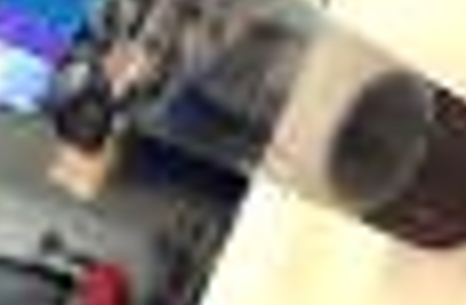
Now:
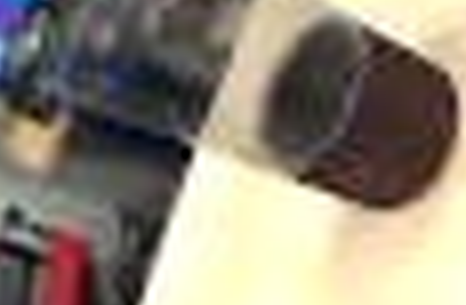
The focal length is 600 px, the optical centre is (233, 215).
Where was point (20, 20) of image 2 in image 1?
[69, 49]
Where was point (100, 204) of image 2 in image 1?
[136, 234]
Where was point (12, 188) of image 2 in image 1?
[54, 213]
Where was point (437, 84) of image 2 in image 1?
out of view
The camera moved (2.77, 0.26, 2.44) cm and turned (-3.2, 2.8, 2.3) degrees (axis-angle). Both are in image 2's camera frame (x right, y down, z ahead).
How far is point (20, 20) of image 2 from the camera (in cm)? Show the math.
Match in image 1: (69, 49)
Lens distortion: too large to triangulate
Estimated depth ≈ 185.0 cm
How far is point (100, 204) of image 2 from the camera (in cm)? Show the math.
Match in image 1: (136, 234)
Lens distortion: small
With the camera's turn undone = (136, 234) rotated by (3.2, -2.8, -2.3) degrees = (106, 205)
Parallax in x = 106 - 100 = 6 px, too small to triangulate
Estimated depth ≈ 281.4 cm
